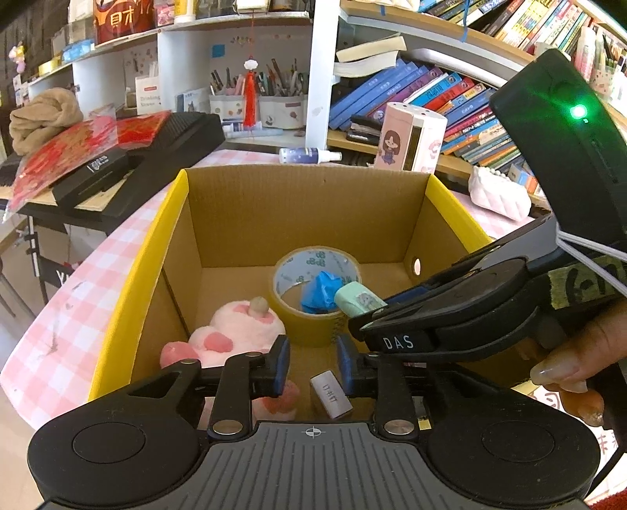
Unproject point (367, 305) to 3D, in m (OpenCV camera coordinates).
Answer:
(0.038, 0.025, 0.208)

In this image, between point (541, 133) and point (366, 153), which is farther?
point (366, 153)

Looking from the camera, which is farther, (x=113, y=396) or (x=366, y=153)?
(x=366, y=153)

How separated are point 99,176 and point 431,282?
0.52m

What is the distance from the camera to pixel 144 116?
541 millimetres

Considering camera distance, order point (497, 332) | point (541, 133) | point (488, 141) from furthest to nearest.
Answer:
point (488, 141), point (497, 332), point (541, 133)

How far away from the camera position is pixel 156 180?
0.43m

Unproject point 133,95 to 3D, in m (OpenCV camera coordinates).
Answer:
(-0.567, -0.545, 0.661)

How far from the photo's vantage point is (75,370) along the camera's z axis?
7.57 inches

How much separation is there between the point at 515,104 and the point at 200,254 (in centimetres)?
29.4

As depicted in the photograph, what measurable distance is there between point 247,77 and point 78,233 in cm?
98.9

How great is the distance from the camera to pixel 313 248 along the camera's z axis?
27.8 cm

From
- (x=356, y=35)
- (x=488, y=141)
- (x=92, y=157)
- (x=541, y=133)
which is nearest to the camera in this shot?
(x=541, y=133)

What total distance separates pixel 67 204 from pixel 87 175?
61 mm

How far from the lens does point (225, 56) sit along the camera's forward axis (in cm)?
68.0

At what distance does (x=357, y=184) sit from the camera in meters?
0.26

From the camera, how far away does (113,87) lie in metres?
0.71

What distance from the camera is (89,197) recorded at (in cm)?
38.8

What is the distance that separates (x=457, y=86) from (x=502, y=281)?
1.928 feet

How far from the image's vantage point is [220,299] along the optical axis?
27.9 cm

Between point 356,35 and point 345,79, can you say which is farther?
point 356,35

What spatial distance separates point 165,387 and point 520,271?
12.0 centimetres

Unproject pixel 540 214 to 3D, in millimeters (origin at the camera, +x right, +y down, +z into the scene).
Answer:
(517, -128, 514)
